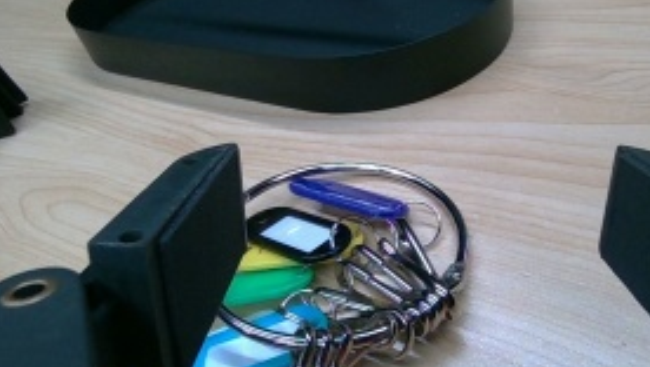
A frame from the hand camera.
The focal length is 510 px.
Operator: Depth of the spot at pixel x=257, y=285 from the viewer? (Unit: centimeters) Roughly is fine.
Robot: 16
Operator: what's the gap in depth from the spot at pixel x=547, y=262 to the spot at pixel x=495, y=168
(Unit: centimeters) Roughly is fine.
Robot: 3
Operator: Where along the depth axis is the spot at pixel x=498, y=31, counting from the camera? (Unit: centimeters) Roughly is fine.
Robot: 23
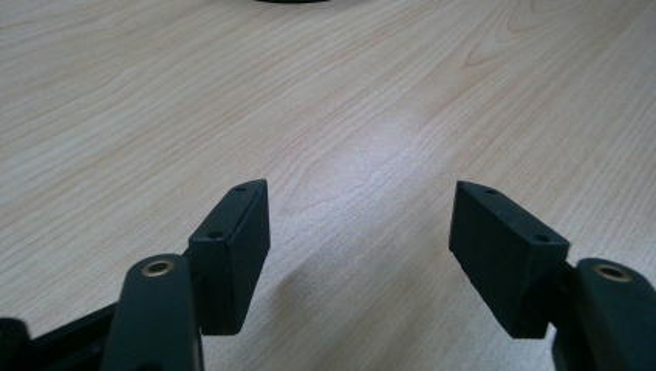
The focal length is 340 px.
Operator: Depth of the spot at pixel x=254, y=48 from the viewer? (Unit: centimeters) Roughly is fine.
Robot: 19
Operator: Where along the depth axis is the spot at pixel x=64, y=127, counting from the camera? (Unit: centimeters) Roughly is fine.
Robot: 16
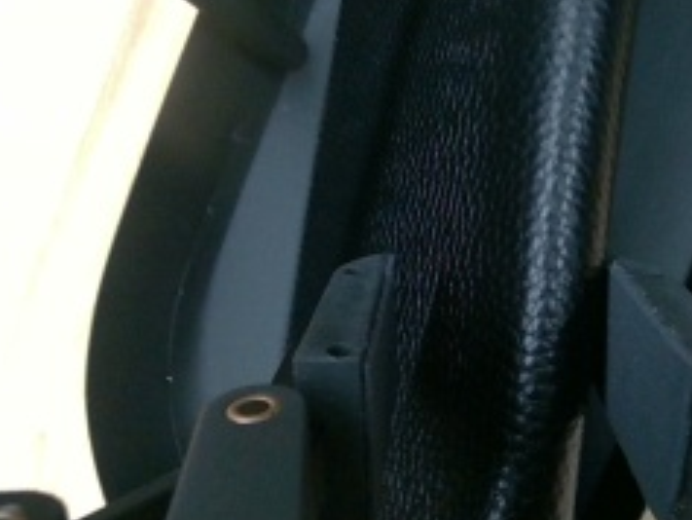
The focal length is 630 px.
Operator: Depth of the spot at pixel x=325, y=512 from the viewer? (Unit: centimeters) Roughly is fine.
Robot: 8
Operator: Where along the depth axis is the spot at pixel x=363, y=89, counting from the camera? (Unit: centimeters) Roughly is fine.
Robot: 16
